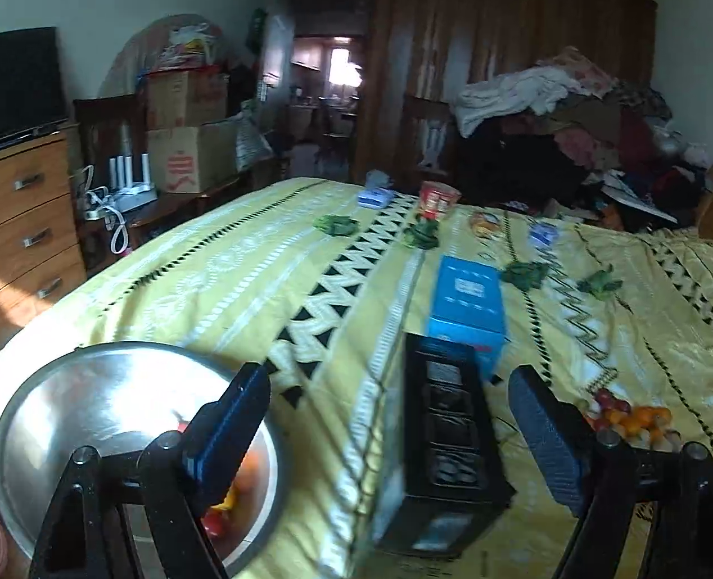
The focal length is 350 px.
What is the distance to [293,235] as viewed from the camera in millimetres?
826

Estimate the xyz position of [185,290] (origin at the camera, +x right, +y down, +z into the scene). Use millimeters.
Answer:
(-306, 5, 565)

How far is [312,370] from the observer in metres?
0.45

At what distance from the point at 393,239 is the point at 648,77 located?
7.228 ft

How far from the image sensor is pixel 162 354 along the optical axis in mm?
332

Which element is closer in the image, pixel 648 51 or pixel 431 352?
pixel 431 352

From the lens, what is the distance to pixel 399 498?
0.18 metres

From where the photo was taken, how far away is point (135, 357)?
1.047ft

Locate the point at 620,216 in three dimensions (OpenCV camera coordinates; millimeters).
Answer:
(1232, -339, 1253)

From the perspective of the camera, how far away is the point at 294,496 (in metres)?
0.28

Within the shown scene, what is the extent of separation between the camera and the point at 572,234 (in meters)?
1.15

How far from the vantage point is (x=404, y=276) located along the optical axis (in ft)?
2.36

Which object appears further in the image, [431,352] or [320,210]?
[320,210]

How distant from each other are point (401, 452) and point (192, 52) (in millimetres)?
1899

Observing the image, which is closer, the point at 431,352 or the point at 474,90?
the point at 431,352

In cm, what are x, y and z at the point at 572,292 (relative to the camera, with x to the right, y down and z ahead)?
(54.5, 1.2, 75.5)

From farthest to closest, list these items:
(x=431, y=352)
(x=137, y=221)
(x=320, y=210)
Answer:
(x=137, y=221), (x=320, y=210), (x=431, y=352)

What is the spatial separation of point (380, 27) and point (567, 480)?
230.8cm

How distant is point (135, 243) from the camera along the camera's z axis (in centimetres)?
115.5

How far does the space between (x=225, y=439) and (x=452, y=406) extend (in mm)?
208

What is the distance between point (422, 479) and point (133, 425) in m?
0.32

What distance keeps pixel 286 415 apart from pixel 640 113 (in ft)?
6.92

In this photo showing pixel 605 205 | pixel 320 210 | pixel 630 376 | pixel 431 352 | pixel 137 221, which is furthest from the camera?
pixel 605 205
